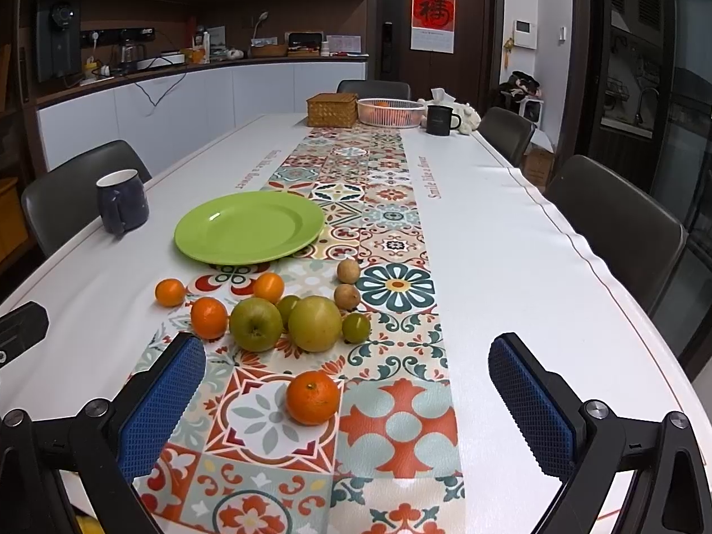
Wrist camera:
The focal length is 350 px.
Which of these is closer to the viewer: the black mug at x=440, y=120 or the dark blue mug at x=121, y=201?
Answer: The dark blue mug.
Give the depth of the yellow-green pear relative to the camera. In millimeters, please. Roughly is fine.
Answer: Roughly 287 mm.
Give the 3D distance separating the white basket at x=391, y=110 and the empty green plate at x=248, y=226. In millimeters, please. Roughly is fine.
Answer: Roughly 797 mm.
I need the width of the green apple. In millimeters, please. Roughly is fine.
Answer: Roughly 47 mm.
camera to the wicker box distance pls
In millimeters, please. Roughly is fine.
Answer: Roughly 1122 mm.
